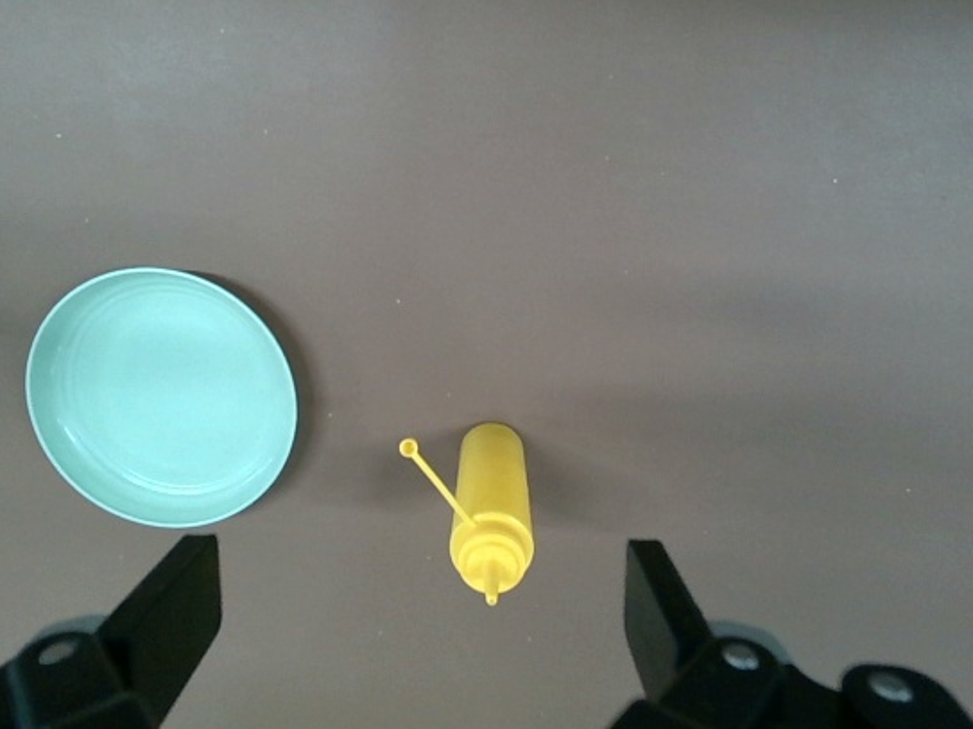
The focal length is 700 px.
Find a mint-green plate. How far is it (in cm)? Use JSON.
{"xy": [160, 384], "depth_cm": 51.5}
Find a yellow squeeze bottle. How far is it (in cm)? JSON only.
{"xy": [491, 536], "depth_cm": 38.3}
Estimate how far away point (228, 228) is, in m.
0.495
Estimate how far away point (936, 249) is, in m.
0.480
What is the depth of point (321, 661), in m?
0.569
